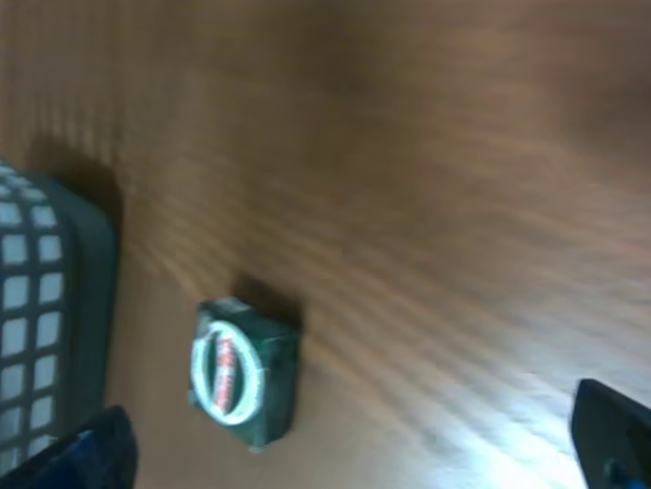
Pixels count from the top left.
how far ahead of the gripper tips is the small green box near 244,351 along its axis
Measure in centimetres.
Counting only the direction the gripper points, the small green box near 244,351 is ahead of the jaw tips by 13.3 cm.

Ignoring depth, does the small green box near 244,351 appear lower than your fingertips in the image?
No.

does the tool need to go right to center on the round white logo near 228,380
no

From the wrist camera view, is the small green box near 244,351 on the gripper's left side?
yes

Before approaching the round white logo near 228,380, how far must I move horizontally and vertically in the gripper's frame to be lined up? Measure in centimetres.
The alignment correction needed for the round white logo near 228,380 in the end effector's frame is 6.0 cm left and 9.6 cm down.

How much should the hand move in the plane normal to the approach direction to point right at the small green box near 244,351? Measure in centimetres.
The in-plane displacement from the gripper axis to the small green box near 244,351 amounts to 4.9 cm left and 7.5 cm down.

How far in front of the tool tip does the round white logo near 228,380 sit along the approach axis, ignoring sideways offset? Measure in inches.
The approach depth from the fingertips to the round white logo near 228,380 is about 5.4 in.

